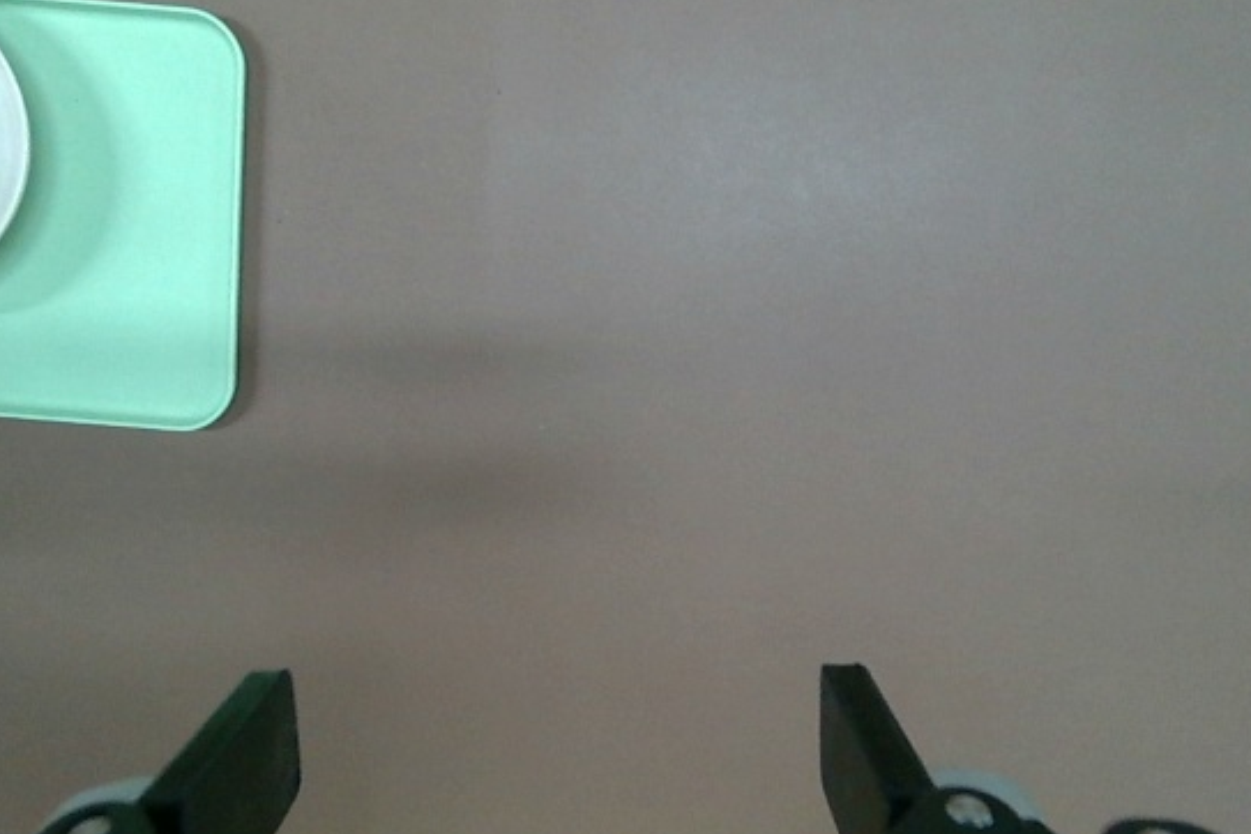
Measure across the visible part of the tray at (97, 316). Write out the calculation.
Real span ≈ 26.7 cm
Edge pixels: (50, 418), (83, 0)
Span in the image = √((83 - 50)² + (418 - 0)²) = 419 px
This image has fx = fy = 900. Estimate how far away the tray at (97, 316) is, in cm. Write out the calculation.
Distance from the camera = focal length · real span / span in the image = 900 · 26.7 / 419 = 57.4 cm
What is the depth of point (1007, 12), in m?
0.556
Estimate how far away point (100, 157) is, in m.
0.561
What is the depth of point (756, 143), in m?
0.566
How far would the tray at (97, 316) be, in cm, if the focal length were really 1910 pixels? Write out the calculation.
Distance from the camera = focal length · real span / span in the image = 1910 · 26.7 / 419 = 121.7 cm
